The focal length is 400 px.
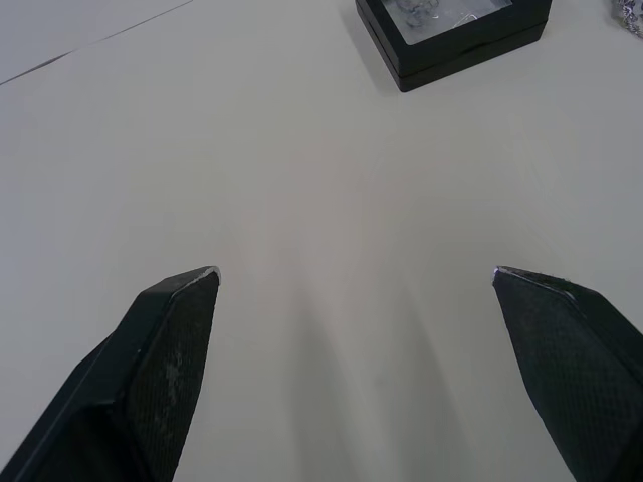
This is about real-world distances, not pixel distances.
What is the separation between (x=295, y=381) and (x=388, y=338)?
3.7 centimetres

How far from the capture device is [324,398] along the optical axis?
14.0 centimetres

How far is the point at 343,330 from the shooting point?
148 mm

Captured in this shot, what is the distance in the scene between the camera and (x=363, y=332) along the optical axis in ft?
0.480

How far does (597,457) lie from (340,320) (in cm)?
9.5

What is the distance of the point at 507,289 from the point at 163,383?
0.250 feet

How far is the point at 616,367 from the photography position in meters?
0.059

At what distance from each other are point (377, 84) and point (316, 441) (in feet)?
0.526

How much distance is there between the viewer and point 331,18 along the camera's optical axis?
22.2 cm

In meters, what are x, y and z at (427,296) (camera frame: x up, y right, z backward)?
(-0.020, 0.039, -0.145)

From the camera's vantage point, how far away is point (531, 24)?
0.562ft

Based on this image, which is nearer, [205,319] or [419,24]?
[205,319]

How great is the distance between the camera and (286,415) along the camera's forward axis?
0.460 feet

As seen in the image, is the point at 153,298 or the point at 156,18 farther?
the point at 156,18

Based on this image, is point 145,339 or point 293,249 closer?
point 145,339

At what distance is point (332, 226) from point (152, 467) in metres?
0.118

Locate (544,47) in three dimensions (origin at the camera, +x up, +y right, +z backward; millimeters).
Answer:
(88, 102, -178)

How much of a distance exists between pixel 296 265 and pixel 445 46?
0.375 ft

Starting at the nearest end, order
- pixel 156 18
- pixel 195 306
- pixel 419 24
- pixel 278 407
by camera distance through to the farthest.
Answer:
1. pixel 195 306
2. pixel 278 407
3. pixel 419 24
4. pixel 156 18

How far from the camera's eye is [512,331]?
0.299 ft

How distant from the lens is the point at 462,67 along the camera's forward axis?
18.2cm

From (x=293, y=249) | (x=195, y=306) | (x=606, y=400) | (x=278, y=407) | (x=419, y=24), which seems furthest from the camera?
(x=419, y=24)

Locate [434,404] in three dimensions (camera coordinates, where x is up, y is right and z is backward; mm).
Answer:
(-54, 38, -130)
